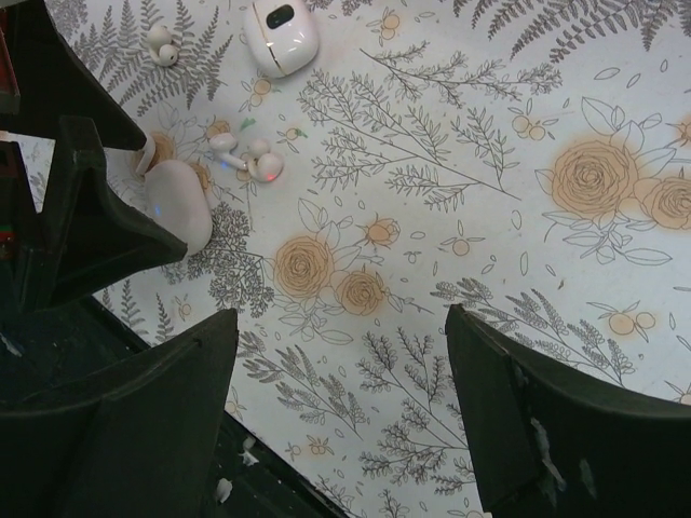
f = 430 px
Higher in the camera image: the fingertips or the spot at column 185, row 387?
the fingertips
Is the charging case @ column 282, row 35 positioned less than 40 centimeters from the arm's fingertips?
yes
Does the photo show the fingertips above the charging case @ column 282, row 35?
no
